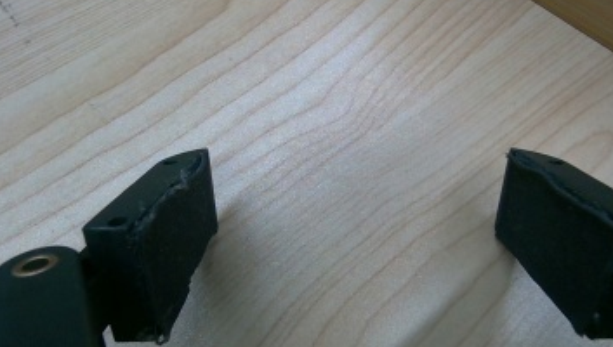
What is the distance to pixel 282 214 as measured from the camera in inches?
4.01

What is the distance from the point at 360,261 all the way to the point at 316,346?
0.02 m

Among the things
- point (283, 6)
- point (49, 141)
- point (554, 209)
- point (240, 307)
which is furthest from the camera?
point (283, 6)

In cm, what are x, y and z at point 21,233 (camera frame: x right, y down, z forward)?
(-7.4, 1.6, 10.3)

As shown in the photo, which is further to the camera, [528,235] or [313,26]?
[313,26]

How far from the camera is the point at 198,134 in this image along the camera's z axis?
0.11m

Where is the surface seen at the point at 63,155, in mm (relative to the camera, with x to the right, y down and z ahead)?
(-70, -5, 113)

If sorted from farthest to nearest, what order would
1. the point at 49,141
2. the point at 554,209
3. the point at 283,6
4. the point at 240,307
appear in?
1. the point at 283,6
2. the point at 49,141
3. the point at 240,307
4. the point at 554,209

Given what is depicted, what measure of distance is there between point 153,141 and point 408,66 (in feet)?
0.27

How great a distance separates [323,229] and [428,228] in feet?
0.09

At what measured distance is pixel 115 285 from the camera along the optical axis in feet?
0.21

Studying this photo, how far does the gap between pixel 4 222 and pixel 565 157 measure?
0.514ft

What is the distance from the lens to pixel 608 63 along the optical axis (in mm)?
119

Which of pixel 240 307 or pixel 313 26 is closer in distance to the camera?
pixel 240 307

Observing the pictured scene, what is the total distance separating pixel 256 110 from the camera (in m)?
0.12

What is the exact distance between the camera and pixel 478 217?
0.323ft

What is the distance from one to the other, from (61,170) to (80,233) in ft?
0.07

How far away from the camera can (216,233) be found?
0.10 m

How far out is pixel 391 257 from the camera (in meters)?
0.10

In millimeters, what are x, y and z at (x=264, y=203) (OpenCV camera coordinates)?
(-11, 8, 103)

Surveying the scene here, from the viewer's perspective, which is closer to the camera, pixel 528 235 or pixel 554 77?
pixel 528 235

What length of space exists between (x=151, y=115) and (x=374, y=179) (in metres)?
0.07

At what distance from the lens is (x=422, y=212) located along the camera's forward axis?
10.0cm
